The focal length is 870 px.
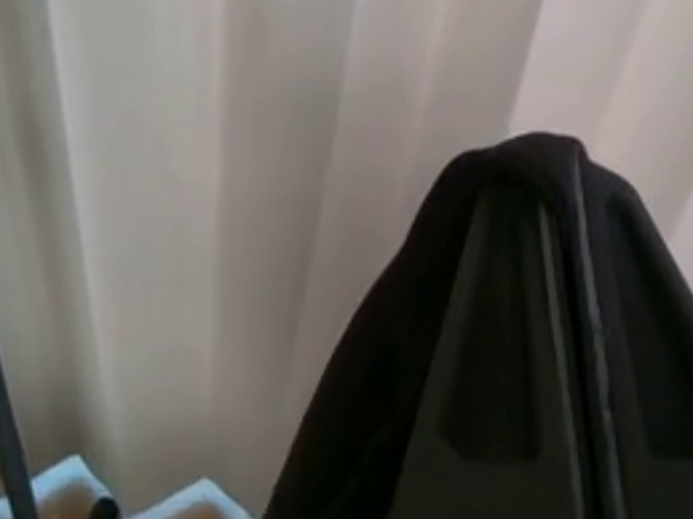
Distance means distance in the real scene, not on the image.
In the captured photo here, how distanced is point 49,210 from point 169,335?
20.0 centimetres

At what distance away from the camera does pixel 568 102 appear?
2.453ft

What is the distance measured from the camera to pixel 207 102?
0.88 metres

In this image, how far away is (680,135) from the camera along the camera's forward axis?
760 mm

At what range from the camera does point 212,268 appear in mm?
1050

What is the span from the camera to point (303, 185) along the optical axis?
2.772ft

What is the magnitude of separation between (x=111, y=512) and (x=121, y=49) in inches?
30.67

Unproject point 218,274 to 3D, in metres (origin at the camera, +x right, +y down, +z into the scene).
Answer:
(-0.142, 0.015, 1.049)

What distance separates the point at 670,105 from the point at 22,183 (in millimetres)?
673

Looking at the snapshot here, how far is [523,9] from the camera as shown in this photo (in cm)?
68.8

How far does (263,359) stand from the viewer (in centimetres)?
107.3

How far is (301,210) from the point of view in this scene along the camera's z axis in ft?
2.85

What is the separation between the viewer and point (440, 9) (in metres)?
0.72

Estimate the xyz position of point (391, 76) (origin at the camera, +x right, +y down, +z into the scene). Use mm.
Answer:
(42, -160, 757)

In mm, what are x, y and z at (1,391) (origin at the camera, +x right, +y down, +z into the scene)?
(-287, 111, 804)

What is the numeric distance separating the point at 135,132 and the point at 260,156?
11.6 centimetres

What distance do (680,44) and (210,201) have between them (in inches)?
20.36
